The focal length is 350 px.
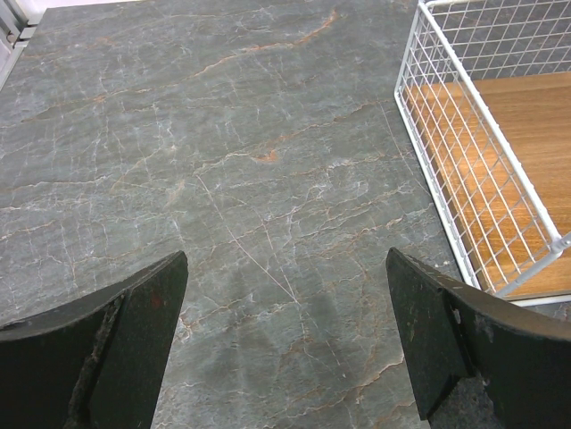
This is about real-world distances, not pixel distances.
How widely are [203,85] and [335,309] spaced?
0.792 feet

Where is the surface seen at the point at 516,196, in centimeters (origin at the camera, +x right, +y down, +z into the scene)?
(15.6, -1.4, 23.9)

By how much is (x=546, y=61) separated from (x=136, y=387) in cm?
40.8

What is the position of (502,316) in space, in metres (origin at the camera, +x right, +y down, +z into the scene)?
(0.048, 0.023, 0.079)

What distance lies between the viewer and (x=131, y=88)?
13.11 inches

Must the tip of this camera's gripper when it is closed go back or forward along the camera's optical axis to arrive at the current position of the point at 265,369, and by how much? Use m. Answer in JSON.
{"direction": "forward", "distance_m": 0.050}

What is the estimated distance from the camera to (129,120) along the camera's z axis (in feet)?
1.016

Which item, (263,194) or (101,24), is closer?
(263,194)

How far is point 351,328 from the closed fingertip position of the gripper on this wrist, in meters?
0.086

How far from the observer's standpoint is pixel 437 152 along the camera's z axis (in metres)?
0.257

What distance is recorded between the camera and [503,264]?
0.213 m

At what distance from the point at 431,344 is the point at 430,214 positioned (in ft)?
0.523

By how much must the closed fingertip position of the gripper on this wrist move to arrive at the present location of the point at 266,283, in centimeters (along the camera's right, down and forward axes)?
(-1.4, 2.5, 7.7)

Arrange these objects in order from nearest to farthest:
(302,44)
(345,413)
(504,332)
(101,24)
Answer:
(504,332)
(345,413)
(302,44)
(101,24)

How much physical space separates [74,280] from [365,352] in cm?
19.5

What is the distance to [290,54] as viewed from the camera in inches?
13.74

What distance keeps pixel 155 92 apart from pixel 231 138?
100 millimetres

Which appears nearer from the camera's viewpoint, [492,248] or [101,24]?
[492,248]

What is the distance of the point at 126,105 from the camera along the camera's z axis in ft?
1.051

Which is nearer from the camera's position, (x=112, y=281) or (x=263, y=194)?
(x=112, y=281)

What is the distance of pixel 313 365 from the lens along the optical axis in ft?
0.653

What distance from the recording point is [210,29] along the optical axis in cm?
37.9

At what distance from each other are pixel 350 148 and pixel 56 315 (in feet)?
0.783

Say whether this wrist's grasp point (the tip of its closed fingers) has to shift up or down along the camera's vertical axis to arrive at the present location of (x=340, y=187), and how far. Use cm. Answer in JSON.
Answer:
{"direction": "up", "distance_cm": 4.0}

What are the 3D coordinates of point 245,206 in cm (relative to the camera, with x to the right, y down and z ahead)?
(-3.3, -0.7, 25.7)

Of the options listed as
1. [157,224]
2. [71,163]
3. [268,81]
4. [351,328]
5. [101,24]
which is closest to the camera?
[351,328]

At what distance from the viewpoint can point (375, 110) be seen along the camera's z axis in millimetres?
304
